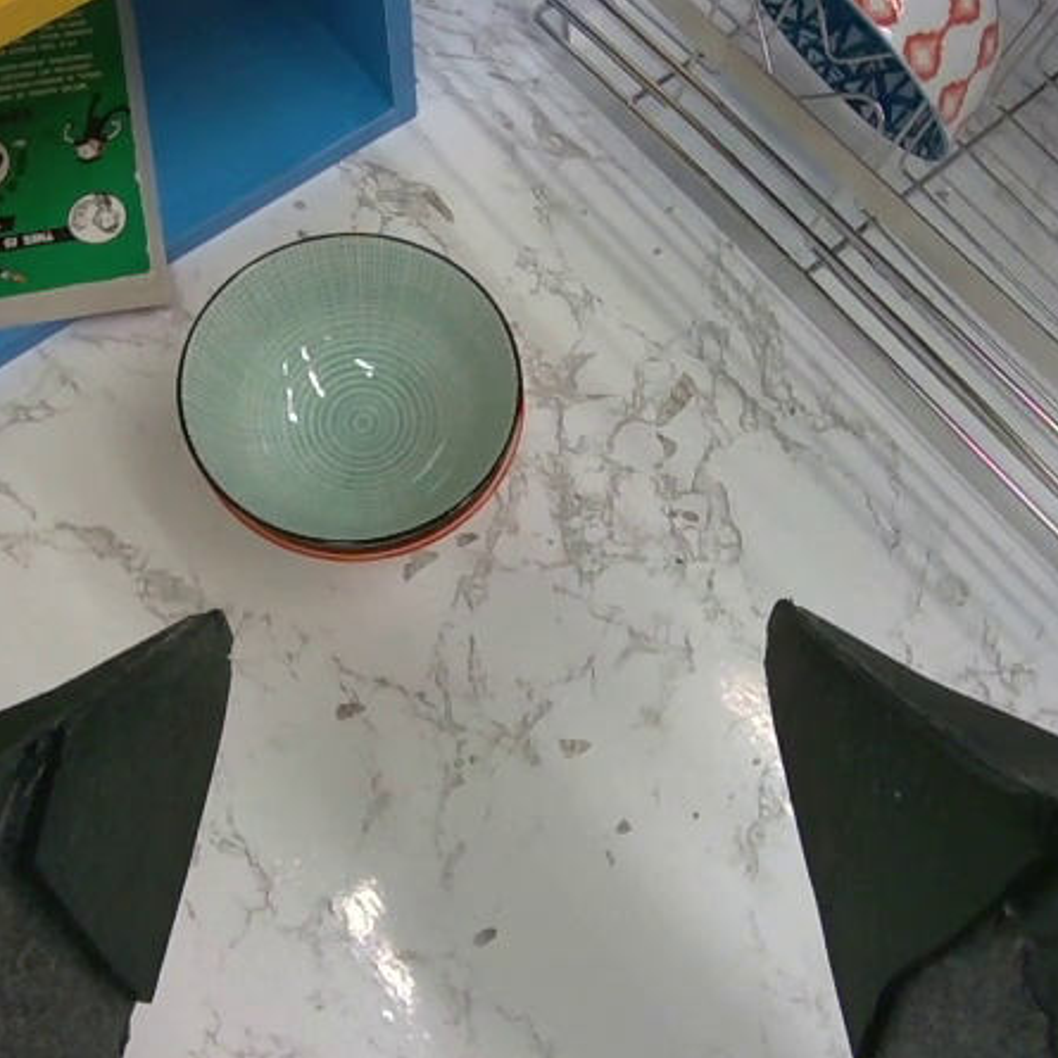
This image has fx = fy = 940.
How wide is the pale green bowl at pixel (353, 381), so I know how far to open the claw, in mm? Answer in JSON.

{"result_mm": 111}

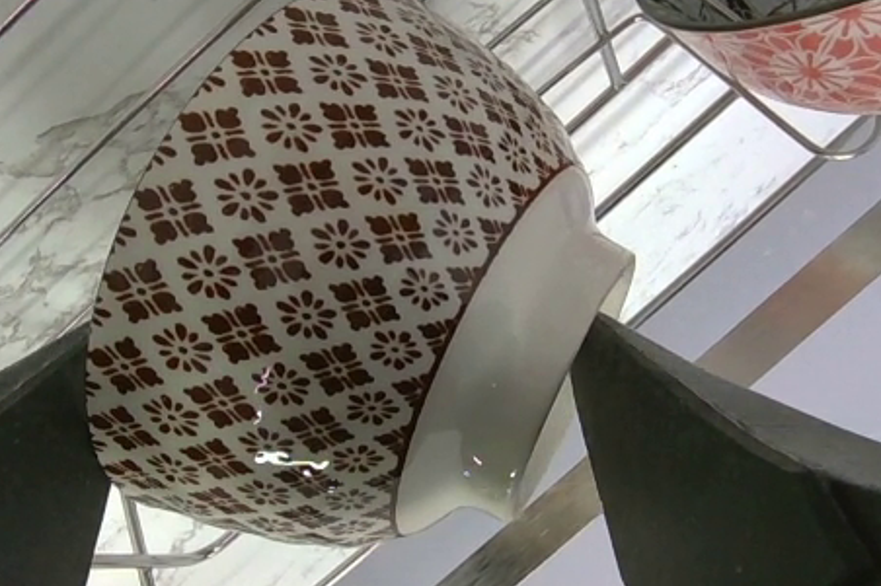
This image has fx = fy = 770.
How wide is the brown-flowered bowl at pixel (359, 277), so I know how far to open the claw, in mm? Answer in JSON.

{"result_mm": 67}

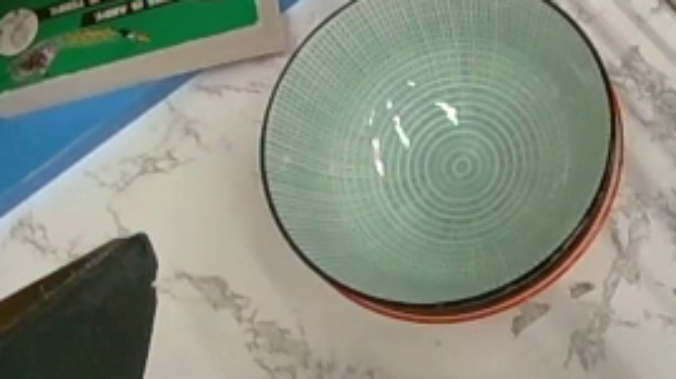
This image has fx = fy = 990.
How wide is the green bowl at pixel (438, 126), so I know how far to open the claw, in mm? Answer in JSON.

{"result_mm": 112}

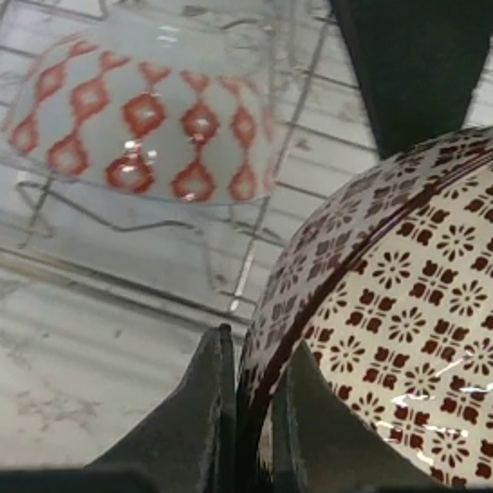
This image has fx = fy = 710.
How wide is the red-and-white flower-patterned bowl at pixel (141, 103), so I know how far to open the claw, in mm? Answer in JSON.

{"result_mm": 98}

